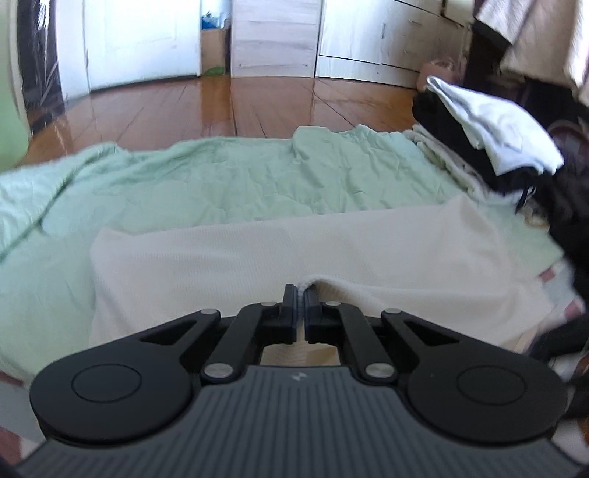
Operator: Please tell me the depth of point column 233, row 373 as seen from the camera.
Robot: The camera is 2.4 inches from point column 233, row 373.
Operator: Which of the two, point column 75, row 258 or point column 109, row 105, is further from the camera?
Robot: That's point column 109, row 105.
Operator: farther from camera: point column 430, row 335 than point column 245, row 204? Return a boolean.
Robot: false
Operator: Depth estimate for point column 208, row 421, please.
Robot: Around 1.8 inches.
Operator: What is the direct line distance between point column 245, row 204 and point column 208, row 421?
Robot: That's roughly 13.8 inches.
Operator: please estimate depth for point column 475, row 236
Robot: Close to 14.9 inches.
